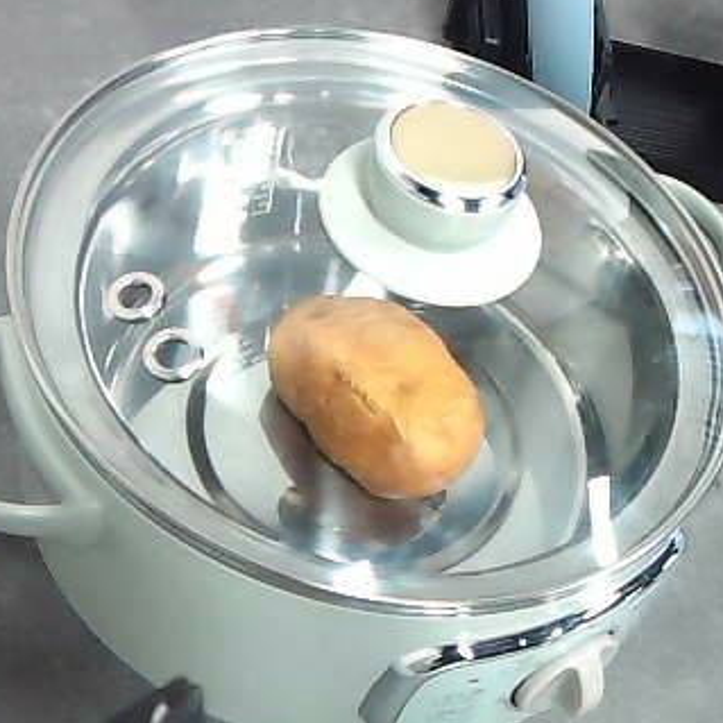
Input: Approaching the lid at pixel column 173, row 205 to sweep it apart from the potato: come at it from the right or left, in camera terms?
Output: right
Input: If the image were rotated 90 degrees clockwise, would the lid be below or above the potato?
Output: above
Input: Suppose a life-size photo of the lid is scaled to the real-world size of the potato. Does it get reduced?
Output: yes
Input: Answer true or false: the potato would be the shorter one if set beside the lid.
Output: true
